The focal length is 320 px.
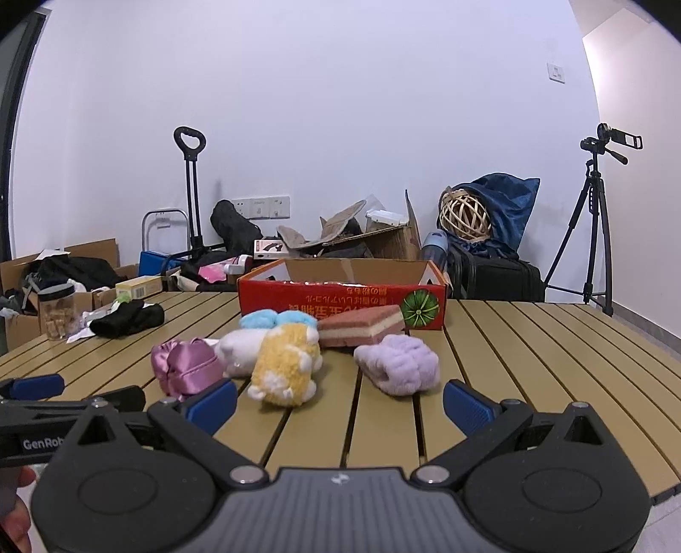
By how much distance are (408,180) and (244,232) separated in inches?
25.89

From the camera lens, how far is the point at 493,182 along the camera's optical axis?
947 millimetres

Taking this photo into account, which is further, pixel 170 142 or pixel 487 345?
pixel 170 142

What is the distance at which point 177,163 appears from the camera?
1.216 meters

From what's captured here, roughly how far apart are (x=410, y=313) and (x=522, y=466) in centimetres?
42.3

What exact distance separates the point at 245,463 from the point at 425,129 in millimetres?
1288

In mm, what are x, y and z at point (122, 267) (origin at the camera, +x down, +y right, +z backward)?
(-197, -1085, -1283)

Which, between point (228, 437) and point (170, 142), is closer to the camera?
point (228, 437)

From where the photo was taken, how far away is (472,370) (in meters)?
0.348

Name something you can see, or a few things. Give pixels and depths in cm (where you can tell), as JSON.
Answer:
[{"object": "lilac fluffy band", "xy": [399, 361]}, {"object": "black cloth", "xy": [128, 319], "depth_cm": 45.3}, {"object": "red cardboard box", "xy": [340, 297], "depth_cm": 47.8}, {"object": "purple satin pouch", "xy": [187, 366], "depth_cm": 25.9}, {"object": "pink-white sponge", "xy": [361, 329], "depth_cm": 36.5}, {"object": "tripod", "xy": [591, 230]}]

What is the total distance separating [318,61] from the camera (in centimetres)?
103.2

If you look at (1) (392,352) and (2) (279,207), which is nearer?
(1) (392,352)

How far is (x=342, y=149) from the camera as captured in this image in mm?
1133

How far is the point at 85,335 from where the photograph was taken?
1.441 ft

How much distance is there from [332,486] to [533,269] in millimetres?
955

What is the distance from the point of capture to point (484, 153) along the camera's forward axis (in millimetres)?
1056

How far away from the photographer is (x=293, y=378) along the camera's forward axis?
0.888ft

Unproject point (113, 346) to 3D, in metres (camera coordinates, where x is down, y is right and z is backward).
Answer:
(0.063, -0.370, -0.411)
